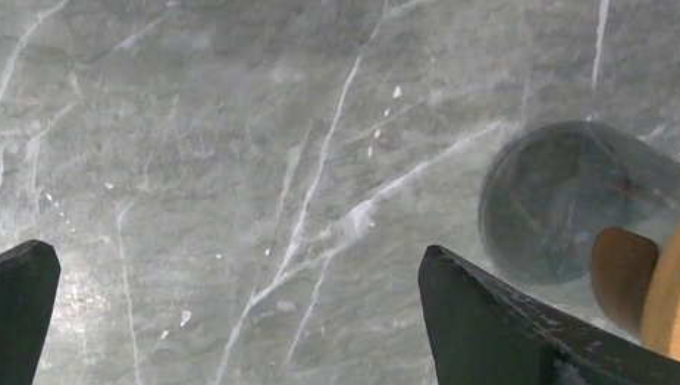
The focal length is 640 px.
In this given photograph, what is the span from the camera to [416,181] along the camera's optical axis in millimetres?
312

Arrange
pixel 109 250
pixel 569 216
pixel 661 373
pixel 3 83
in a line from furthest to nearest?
pixel 569 216 → pixel 109 250 → pixel 3 83 → pixel 661 373

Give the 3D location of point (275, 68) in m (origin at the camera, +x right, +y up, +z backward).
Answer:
(-0.029, 0.055, -0.281)

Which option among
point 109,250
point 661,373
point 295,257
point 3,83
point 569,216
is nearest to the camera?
point 661,373

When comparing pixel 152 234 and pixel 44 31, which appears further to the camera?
pixel 152 234

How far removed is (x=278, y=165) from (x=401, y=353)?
0.12 m

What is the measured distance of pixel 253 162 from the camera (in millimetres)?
288

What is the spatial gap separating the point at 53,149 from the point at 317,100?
0.12m

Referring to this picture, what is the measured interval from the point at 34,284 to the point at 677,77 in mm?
323

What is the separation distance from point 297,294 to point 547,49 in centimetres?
16.8

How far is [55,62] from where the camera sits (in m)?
0.25

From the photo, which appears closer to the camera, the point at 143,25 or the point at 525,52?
the point at 143,25

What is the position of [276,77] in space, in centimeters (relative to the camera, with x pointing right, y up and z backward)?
(-2.9, 5.2, -28.2)

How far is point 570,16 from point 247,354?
0.737ft

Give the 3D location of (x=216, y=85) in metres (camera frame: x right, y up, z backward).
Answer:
(-0.055, 0.047, -0.275)

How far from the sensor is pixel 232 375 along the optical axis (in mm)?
309

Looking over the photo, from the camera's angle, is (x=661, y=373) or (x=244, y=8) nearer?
(x=661, y=373)

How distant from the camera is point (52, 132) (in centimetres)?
26.0

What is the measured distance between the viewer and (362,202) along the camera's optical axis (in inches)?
12.08

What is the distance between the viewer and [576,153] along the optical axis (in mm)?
331

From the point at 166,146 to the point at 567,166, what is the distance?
0.647ft

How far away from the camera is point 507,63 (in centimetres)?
31.1

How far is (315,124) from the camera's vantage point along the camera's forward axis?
11.48 inches
